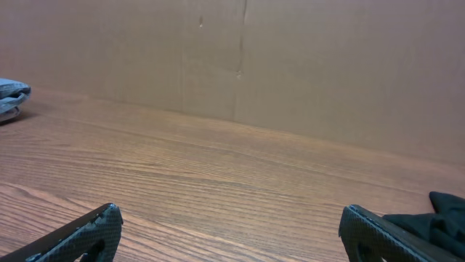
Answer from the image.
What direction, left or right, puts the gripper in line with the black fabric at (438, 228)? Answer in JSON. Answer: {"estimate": "right"}
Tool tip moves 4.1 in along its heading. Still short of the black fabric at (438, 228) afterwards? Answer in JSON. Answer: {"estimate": true}
